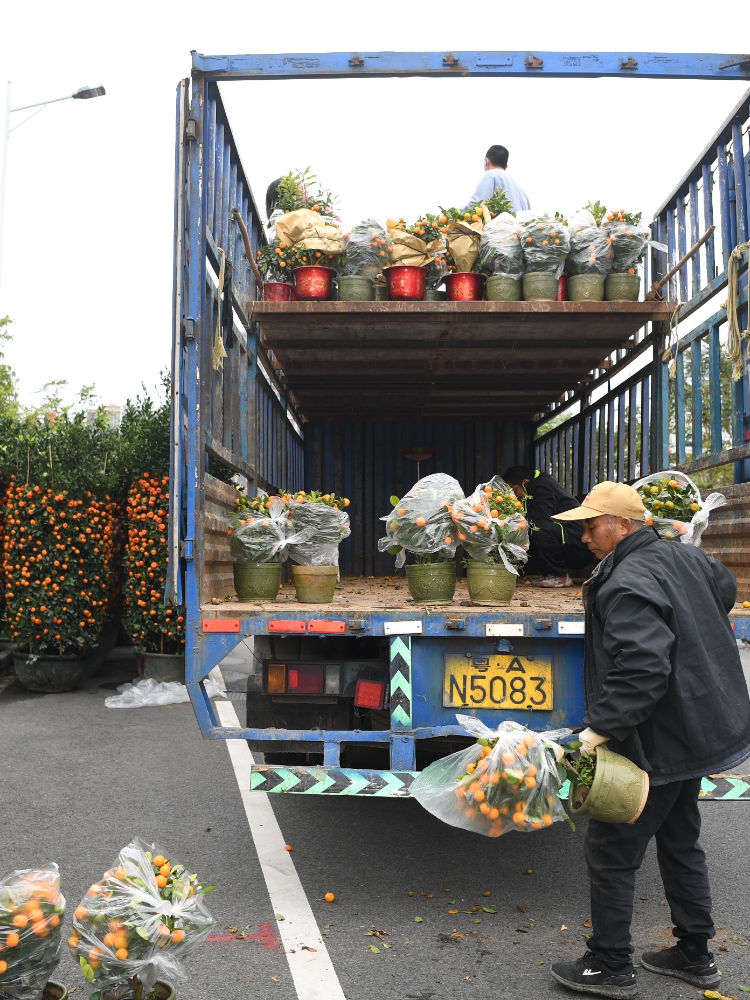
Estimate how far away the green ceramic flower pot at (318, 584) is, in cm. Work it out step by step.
Edge pixels: (293, 580), (338, 580)
Real size ≈ 24.1 cm
Size in pixels = 338 - 293 = 45 px
Focal length ≈ 910 px
Depth = focal length · real size / size in pixels = 910 · 24.1 / 45 = 487.4 cm
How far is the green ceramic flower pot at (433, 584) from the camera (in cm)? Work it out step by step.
Edge pixels: (407, 580), (456, 580)
Real size ≈ 25.4 cm
Size in pixels = 456 - 407 = 49 px
Depth = focal length · real size / size in pixels = 910 · 25.4 / 49 = 471.7 cm
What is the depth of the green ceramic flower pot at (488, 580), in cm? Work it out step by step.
Edge pixels: (467, 582), (516, 582)
Real size ≈ 25.1 cm
Size in pixels = 516 - 467 = 49 px
Depth = focal length · real size / size in pixels = 910 · 25.1 / 49 = 466.1 cm
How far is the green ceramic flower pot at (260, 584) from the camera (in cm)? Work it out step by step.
Edge pixels: (233, 582), (281, 582)
Real size ≈ 25.3 cm
Size in pixels = 281 - 233 = 48 px
Depth = focal length · real size / size in pixels = 910 · 25.3 / 48 = 479.6 cm
